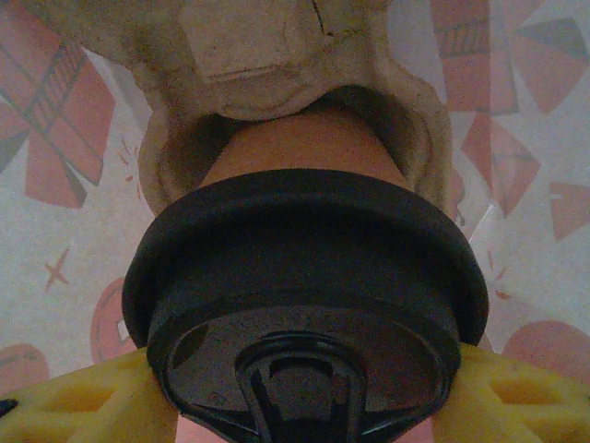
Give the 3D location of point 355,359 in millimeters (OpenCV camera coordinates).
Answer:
(12, 27, 71)

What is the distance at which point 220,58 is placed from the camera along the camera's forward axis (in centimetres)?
10.0

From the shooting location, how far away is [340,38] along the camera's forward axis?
0.332 ft

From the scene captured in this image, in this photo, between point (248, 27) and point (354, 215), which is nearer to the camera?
point (354, 215)

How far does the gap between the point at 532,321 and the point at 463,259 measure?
21.1cm

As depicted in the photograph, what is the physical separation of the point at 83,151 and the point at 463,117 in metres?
0.159

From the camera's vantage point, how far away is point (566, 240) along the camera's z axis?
18.7cm

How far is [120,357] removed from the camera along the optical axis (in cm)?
8.1

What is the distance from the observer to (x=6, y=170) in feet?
0.524

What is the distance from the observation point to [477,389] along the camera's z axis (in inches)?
2.59

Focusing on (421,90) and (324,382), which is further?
(421,90)

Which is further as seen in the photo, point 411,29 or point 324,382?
point 411,29

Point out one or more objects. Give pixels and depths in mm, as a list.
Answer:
- takeout coffee (304, 278): 60 mm
- moulded pulp carrier (276, 47): 98 mm

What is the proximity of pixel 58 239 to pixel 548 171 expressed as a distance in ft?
0.792

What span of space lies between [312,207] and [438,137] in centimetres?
7.1

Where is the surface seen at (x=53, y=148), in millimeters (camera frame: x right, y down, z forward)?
(-104, -31, 152)

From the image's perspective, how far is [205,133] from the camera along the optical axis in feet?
0.415

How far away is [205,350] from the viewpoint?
2.79 inches
